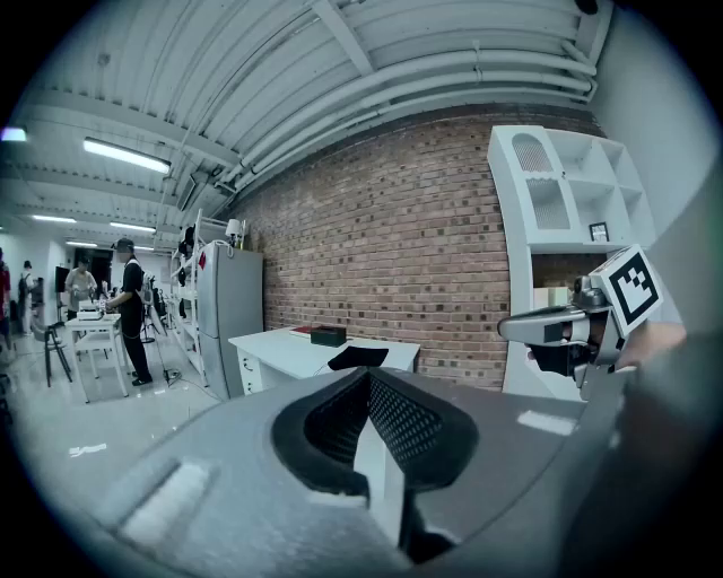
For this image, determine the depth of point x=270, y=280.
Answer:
5.5 ft
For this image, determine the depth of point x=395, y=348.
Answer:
3.1 ft
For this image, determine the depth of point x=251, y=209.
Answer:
6.3 ft
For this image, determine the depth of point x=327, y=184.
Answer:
4.5 ft
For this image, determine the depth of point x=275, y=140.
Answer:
3.9 ft
